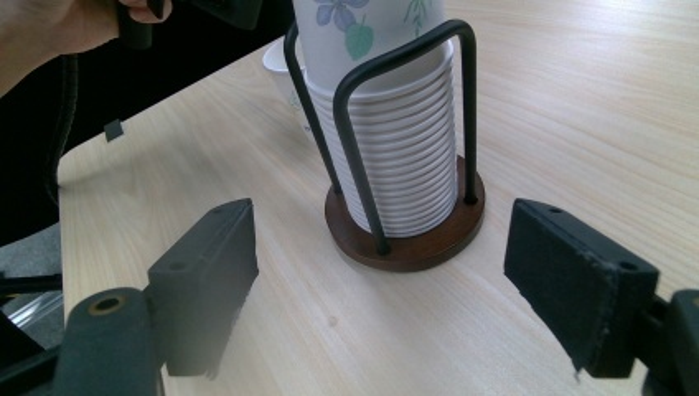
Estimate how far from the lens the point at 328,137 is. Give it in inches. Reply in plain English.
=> Seen from the camera, the point at 328,137 lies at a depth of 7.4 in.
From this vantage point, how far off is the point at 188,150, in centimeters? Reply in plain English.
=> The point at 188,150 appears at a camera distance of 37.2 cm.
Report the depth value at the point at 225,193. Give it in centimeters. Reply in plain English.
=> The point at 225,193 sits 30.9 cm from the camera.
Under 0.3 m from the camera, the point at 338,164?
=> yes
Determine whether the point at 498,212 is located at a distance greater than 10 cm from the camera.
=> yes
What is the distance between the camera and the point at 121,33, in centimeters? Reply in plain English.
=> Seen from the camera, the point at 121,33 lies at a depth of 28.1 cm.
